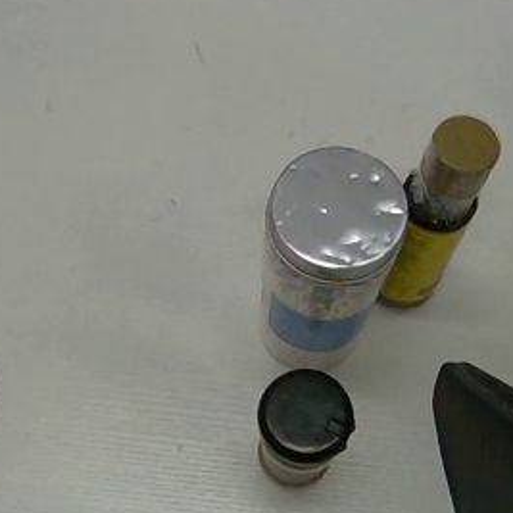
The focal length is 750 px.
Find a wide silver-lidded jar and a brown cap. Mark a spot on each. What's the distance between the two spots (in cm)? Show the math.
Wide silver-lidded jar: at (335, 212), depth ~ 29.8 cm
Brown cap: at (464, 152), depth ~ 30.8 cm
Gap in the image plane ~ 6.0 cm
Depth gap = 30.8 - 29.8 = 1.0 cm
Total distance = sqrt(gap in the image plane**2 + depth gap**2) = sqrt(6.0**2 + 1.0**2) = 6.1 cm
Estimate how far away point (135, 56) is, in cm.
51.1
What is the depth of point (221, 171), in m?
0.477
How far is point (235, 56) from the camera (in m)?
0.510
